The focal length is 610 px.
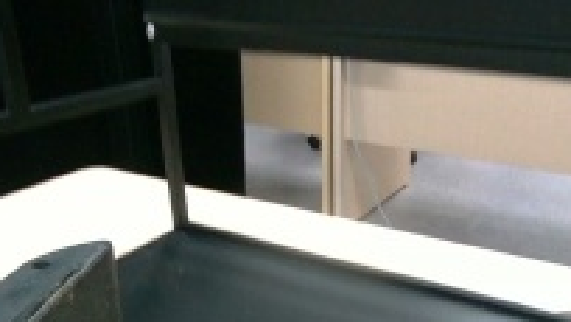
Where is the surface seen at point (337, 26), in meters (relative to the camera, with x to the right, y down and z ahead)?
(0.029, -0.071, 0.335)

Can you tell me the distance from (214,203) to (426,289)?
0.243 m

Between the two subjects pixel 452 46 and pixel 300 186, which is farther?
pixel 300 186

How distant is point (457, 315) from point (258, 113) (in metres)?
1.668

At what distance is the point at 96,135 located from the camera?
166.0 centimetres

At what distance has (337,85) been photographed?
1808 mm

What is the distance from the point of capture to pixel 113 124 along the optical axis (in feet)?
5.362

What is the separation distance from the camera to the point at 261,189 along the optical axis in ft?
8.192

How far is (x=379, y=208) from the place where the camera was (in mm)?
2213

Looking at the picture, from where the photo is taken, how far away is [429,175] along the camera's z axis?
249.1cm

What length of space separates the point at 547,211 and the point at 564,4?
2002 mm

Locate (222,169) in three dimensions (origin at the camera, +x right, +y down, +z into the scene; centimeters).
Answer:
(-17.6, 2.8, 177.6)

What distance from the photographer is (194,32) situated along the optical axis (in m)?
0.392

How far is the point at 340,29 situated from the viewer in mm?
334

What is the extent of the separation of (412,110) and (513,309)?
136.4 cm

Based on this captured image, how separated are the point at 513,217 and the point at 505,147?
58.7 centimetres

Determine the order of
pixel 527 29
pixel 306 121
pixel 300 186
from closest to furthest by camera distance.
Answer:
1. pixel 527 29
2. pixel 306 121
3. pixel 300 186

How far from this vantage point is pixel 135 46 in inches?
62.78

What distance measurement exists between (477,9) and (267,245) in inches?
9.67

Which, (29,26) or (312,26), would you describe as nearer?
(312,26)

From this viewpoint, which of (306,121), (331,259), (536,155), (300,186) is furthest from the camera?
(300,186)

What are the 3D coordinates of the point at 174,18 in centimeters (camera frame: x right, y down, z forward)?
(-6.7, -8.7, 39.6)
